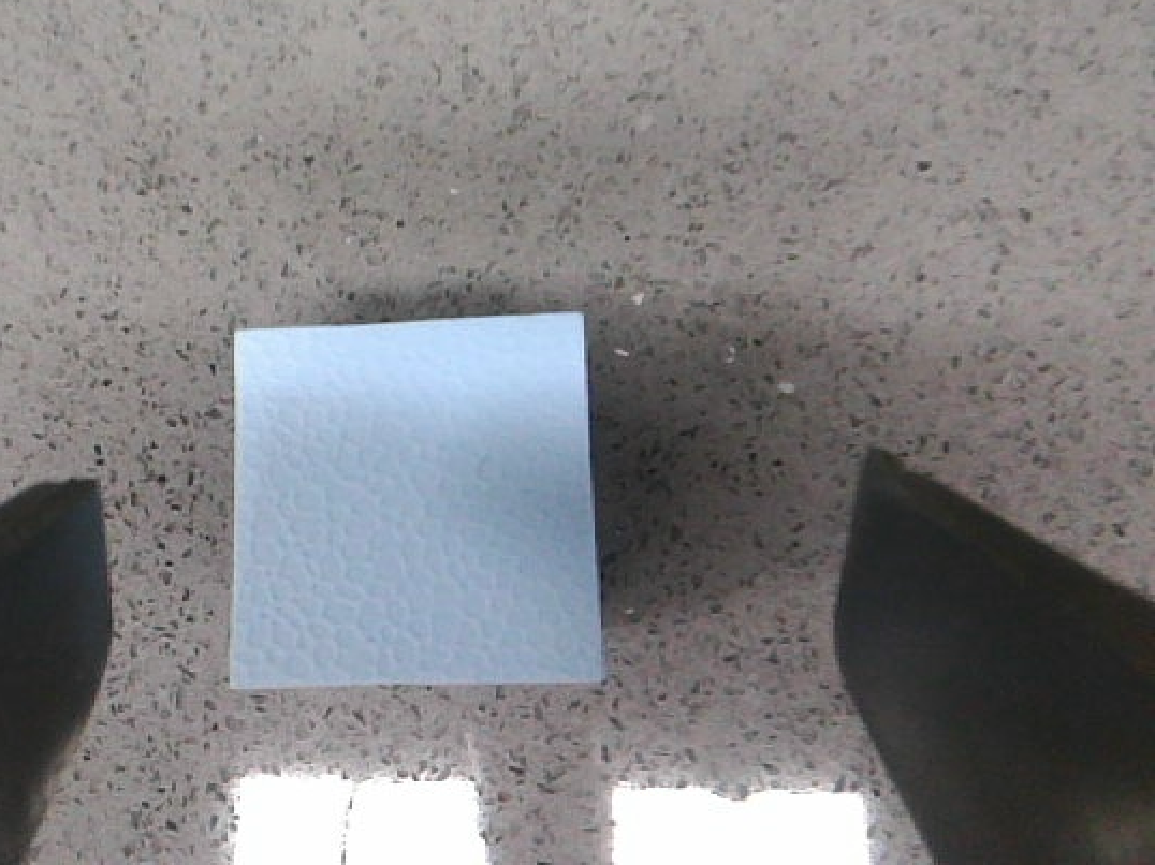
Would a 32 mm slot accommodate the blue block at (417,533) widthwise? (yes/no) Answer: no
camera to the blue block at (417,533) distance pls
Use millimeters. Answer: From where the picture was taken, the blue block at (417,533) is about 173 mm away.
